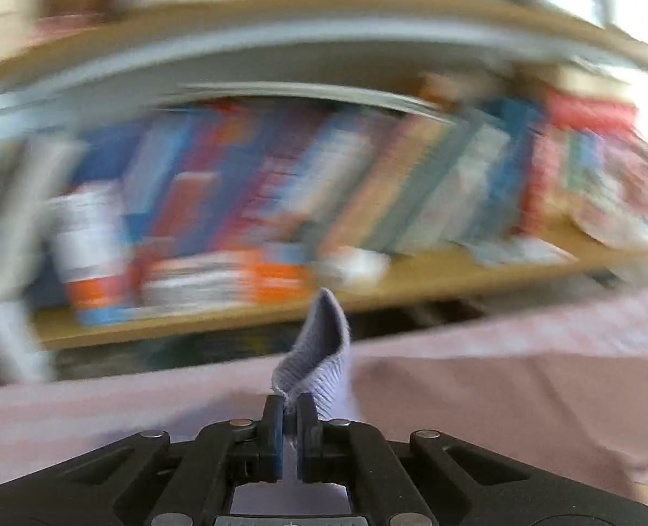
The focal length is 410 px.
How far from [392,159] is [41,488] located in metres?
0.424

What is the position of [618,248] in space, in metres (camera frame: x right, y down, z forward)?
(0.394, -0.031, 0.442)

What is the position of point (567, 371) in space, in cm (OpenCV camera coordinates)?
(20.8, 8.5, 29.3)

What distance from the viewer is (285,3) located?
315 millimetres

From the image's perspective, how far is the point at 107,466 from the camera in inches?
2.75

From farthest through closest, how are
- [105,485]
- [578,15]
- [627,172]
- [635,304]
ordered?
1. [627,172]
2. [635,304]
3. [578,15]
4. [105,485]

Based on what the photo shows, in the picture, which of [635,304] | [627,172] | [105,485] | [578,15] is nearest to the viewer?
[105,485]

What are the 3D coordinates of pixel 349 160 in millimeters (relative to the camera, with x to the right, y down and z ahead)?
(27, -108, 422)

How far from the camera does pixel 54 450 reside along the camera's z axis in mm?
247

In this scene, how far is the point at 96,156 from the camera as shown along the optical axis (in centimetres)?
36.0

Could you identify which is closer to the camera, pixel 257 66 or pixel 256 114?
pixel 256 114

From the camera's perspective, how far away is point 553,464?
21.3 cm

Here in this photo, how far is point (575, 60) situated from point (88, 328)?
0.652 m

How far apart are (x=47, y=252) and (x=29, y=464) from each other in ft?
0.697

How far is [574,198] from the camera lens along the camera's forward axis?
532 millimetres

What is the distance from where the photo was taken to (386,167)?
1.412 feet

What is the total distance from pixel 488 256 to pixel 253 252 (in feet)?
0.832

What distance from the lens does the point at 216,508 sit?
6.1 cm

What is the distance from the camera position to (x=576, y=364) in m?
0.298

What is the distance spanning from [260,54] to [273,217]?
25.1 cm

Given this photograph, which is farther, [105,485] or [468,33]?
[468,33]

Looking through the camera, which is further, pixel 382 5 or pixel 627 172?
pixel 627 172

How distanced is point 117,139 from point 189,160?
8.0 cm
